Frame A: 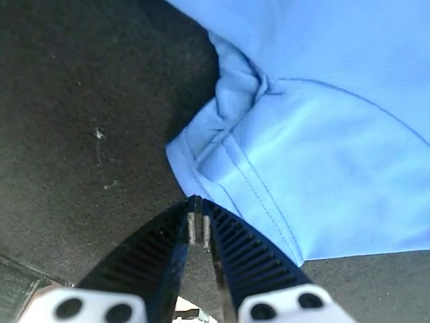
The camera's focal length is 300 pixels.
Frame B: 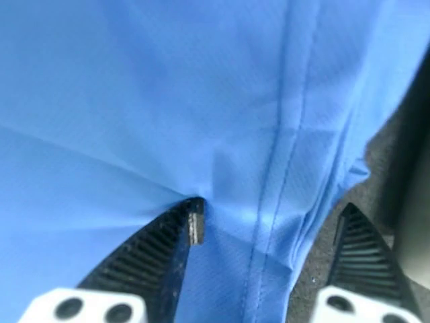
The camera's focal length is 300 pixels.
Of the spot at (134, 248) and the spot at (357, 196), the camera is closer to the spot at (134, 248).
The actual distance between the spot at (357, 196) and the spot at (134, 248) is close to nine centimetres.
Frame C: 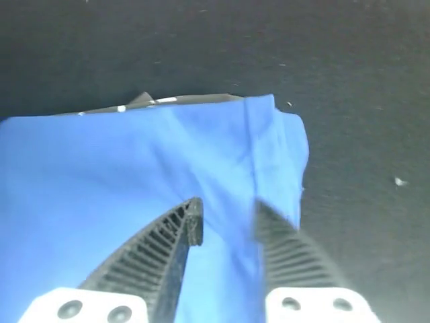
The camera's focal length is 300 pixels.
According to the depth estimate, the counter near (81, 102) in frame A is thirteen centimetres from the camera.
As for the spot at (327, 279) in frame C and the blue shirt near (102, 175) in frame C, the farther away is the blue shirt near (102, 175) in frame C.
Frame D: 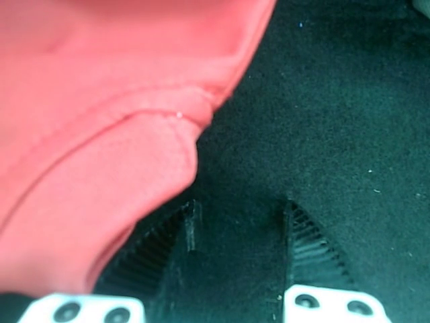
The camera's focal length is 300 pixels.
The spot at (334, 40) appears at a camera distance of fourteen centimetres.
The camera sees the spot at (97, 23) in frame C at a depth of twenty-four centimetres.
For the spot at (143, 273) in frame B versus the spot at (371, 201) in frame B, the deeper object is the spot at (371, 201) in frame B.
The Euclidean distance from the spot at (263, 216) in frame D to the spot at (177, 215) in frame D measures four centimetres.
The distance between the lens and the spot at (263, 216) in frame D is thirteen centimetres.
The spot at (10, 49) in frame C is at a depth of twenty-two centimetres.
